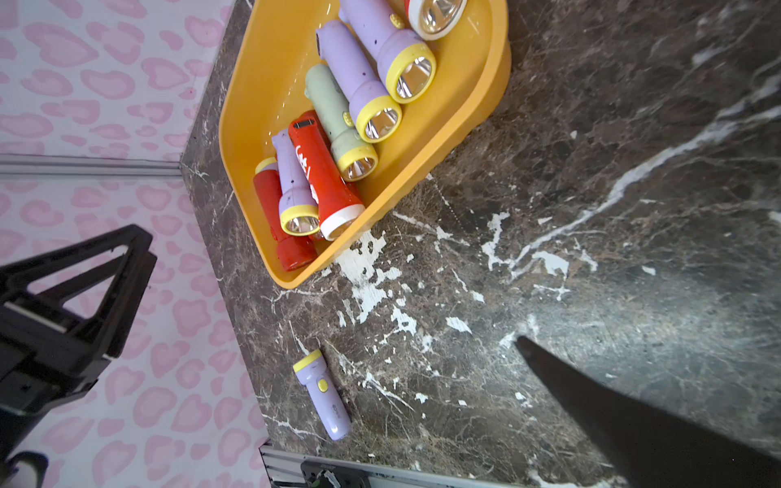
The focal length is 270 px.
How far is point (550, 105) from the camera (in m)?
0.214
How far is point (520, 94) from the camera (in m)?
0.225
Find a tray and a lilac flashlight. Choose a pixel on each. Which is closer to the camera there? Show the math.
Tray: at (267, 100), depth ≈ 36.8 cm
Lilac flashlight: at (299, 221), depth ≈ 31.1 cm
Compare the depths: 31.1 < 36.8
Closer to the camera: lilac flashlight
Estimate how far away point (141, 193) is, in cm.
64.1
